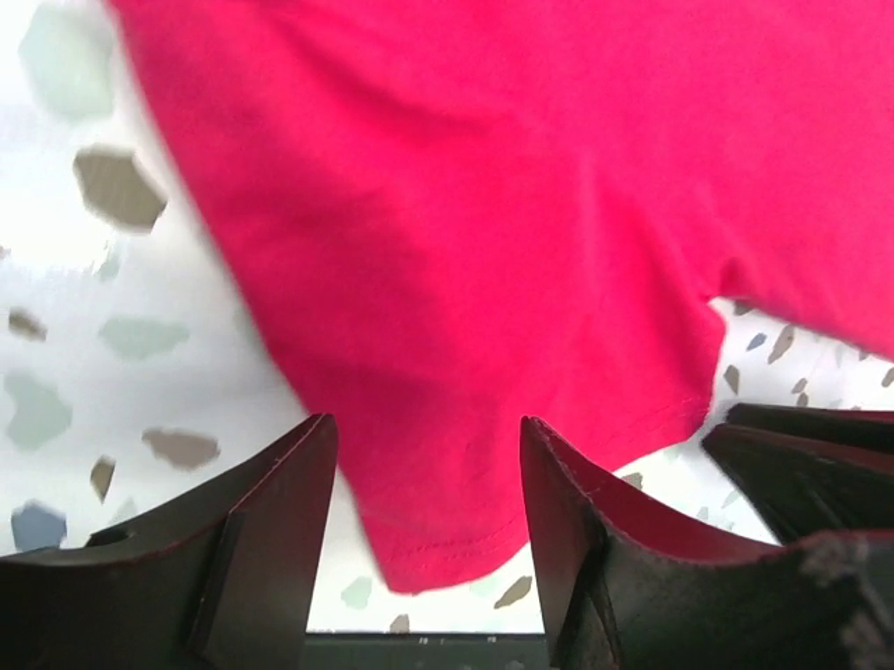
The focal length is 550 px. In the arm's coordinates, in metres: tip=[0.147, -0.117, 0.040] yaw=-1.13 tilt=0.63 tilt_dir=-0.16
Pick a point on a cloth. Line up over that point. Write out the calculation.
Cloth: pixel (479, 210)
Going straight down, the gripper lands at: (393, 387)
Error right in the picture ~ 0.029 m
Error up in the picture ~ 0.055 m
Picture right, in the arm's axes = (cos(yaw), sin(yaw)) = (cos(-1.13), sin(-1.13)) = (0.427, -0.904)
Picture up, in the arm's axes = (-sin(yaw), cos(yaw)) = (0.904, 0.427)
Move = error right * picture right + error up * picture up = 0.029 * (0.427, -0.904) + 0.055 * (0.904, 0.427) = (0.062, -0.003) m
Target = tip + move = (0.147, -0.117) + (0.062, -0.003) = (0.209, -0.120) m
Distance to move = sqrt(0.062**2 + (-0.003)**2) = 0.062 m
Lined up already (within 0.02 m)? 0.062 >= 0.02, so no
